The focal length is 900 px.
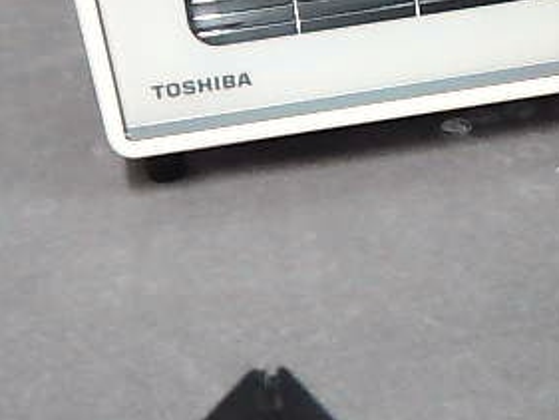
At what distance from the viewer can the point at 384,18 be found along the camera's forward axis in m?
0.372

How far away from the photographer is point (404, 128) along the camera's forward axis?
43.6 centimetres

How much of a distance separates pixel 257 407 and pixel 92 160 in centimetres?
34.2

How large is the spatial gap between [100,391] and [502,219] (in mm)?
171

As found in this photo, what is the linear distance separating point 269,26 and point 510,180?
121 mm

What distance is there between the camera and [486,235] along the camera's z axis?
1.165ft

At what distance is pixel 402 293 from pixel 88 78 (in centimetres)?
27.1

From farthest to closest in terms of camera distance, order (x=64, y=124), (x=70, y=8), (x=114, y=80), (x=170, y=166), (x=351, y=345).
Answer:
(x=70, y=8), (x=64, y=124), (x=170, y=166), (x=114, y=80), (x=351, y=345)

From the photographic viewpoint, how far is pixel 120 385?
0.999ft

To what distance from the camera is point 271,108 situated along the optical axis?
0.388 m

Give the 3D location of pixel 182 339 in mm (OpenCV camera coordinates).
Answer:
(-35, 46, 321)

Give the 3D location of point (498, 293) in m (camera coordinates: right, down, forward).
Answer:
(0.078, 0.030, 0.325)

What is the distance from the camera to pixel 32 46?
1.893ft

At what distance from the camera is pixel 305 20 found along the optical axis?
37.0 centimetres

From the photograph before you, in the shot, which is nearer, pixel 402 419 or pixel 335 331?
pixel 402 419

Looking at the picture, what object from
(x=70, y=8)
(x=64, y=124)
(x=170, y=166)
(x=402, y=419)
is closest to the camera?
(x=402, y=419)

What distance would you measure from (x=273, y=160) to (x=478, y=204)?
100 mm

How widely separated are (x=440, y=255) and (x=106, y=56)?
0.156 metres

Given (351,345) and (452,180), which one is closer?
(351,345)

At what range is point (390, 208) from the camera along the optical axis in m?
0.379

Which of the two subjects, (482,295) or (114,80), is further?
(114,80)

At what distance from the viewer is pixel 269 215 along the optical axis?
1.260 ft

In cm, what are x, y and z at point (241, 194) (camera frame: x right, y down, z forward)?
(-1.7, -0.7, 40.0)
